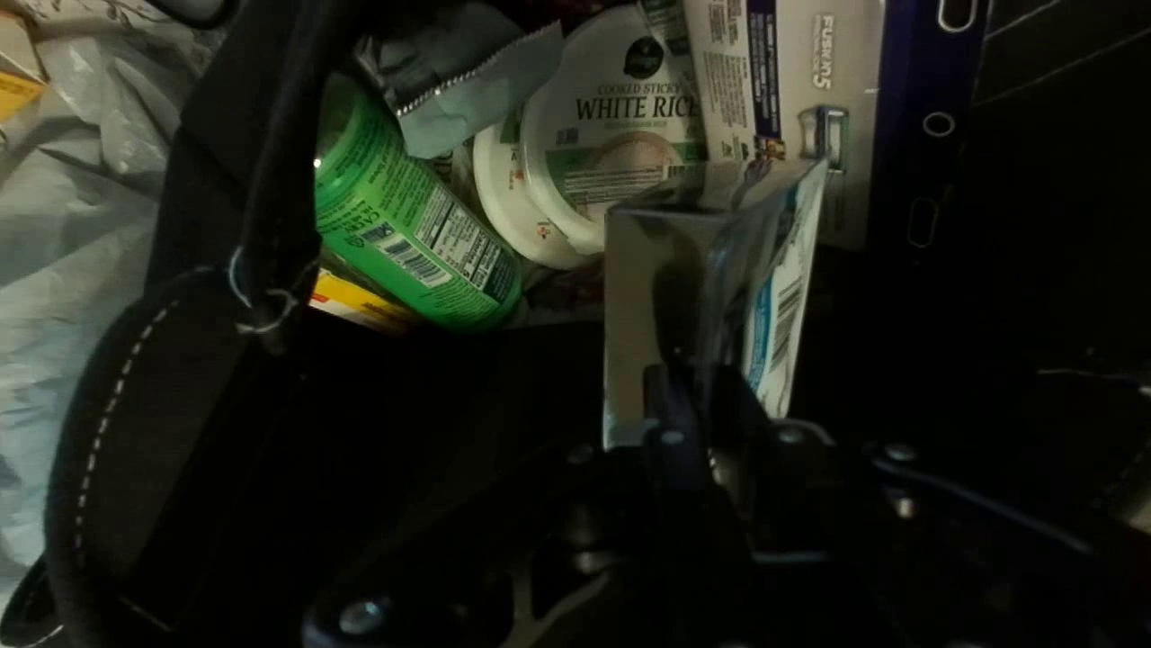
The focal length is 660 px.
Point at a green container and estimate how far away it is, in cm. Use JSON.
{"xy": [397, 226], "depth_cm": 31.5}
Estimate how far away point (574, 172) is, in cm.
36.9
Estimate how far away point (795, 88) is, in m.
0.291
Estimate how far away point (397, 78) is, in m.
0.291
